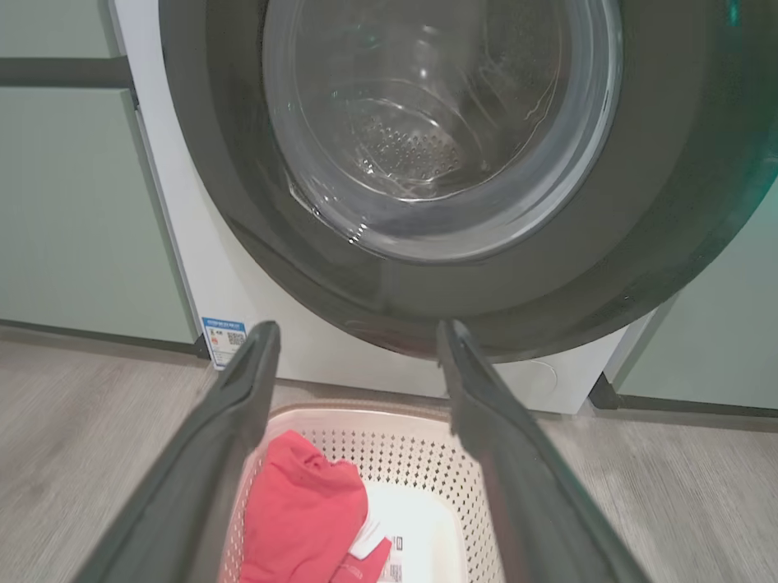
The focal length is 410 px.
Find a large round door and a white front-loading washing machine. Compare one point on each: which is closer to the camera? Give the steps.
Large round door: at (669, 205), depth ≈ 35.6 cm
White front-loading washing machine: at (184, 229), depth ≈ 51.5 cm
Depths: 35.6 < 51.5
Answer: large round door
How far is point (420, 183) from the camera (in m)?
0.460
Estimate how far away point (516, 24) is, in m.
0.355
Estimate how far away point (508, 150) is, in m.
0.421
